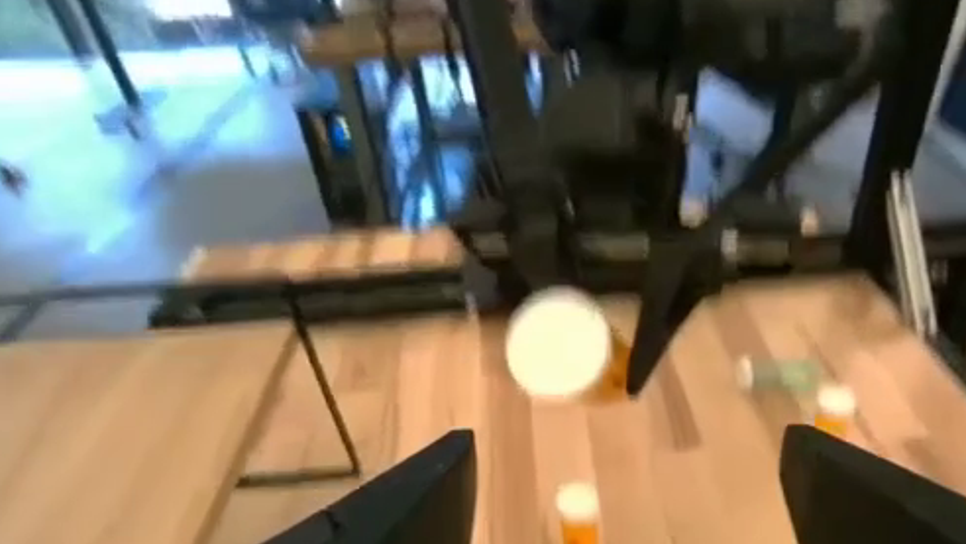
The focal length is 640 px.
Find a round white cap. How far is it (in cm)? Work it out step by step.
Position in the image: (556, 328)
Opposite edges: (507, 342), (611, 342)
Size in pixels = 611 - 507 = 104 px
Actual size ~ 4.4 cm
Depth = focal length * actual size / size in pixels = 640 * 4.4 / 104 = 27.1 cm
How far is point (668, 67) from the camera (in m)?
0.314
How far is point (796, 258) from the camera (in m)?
0.686
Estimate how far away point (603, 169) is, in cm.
30.9
